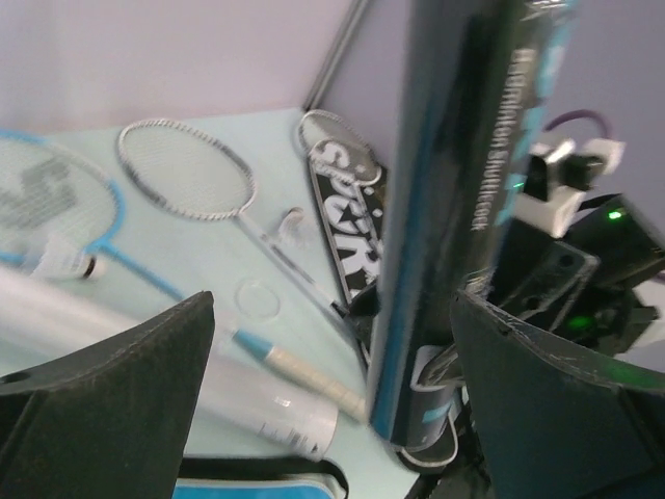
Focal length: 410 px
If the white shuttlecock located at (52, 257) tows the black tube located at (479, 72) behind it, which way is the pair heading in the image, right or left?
Left.
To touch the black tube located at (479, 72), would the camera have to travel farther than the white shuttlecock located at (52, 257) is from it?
No.
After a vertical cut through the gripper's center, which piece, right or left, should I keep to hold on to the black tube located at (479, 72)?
Right.
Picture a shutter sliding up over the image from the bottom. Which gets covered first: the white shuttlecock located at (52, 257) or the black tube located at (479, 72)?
The white shuttlecock.
